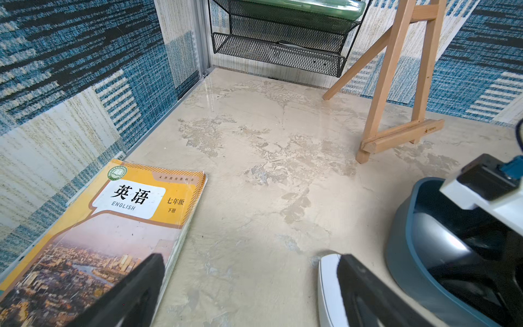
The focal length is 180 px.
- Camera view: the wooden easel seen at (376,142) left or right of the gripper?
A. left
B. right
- B
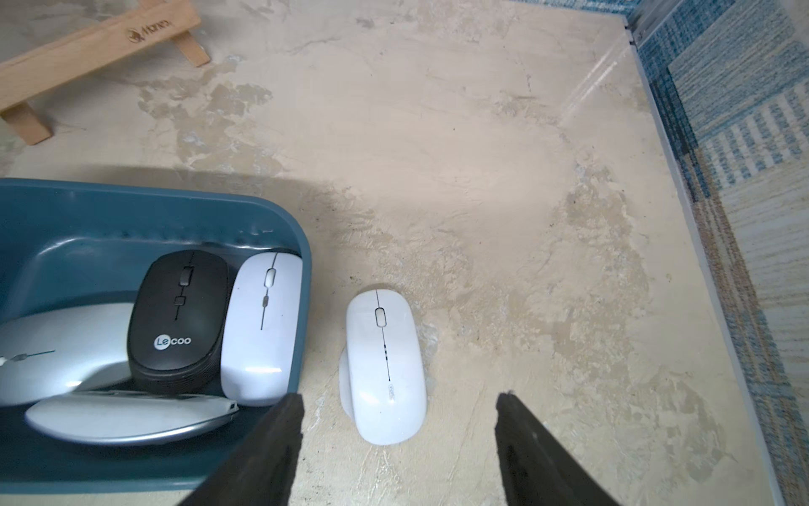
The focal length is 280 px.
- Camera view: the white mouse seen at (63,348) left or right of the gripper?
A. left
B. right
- A
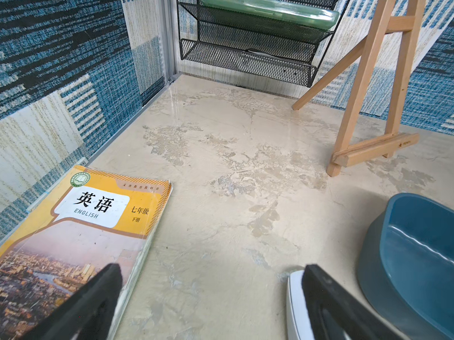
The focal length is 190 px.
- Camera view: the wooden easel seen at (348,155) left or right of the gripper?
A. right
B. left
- A
